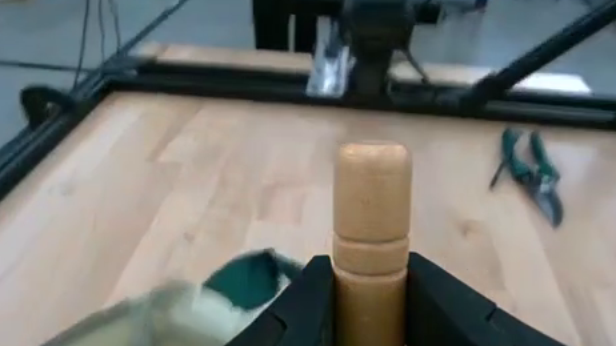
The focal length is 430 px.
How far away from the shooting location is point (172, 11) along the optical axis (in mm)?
3285

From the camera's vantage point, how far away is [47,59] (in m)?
2.744

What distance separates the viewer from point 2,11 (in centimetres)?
341.0

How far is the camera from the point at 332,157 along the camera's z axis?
0.506 meters

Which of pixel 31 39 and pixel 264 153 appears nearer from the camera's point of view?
pixel 264 153

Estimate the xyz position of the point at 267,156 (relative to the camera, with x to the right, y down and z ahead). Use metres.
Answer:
(-0.047, -0.019, 0.506)

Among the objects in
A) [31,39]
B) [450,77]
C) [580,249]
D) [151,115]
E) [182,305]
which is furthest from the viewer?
[31,39]

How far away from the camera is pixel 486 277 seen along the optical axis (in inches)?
14.53

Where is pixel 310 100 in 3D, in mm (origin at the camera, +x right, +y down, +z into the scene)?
(3, -99, 598)

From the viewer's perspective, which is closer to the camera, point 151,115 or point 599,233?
point 599,233

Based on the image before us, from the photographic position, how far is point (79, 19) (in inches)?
130.51

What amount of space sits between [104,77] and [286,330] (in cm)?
63.1

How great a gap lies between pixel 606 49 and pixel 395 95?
321.3cm

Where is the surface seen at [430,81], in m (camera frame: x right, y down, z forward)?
(0.175, -0.131, 0.621)

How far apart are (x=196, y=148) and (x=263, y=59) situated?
24.8 cm

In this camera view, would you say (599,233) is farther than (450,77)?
No

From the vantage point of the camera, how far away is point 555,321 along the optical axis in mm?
334

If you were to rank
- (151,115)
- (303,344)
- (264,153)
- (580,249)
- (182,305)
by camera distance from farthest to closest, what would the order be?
1. (151,115)
2. (264,153)
3. (580,249)
4. (182,305)
5. (303,344)

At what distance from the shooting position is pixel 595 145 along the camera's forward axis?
54.1 centimetres

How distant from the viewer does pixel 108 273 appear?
1.194 ft

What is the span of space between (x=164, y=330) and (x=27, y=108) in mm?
500

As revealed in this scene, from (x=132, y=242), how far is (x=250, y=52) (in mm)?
436

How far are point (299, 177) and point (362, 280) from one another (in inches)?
15.47
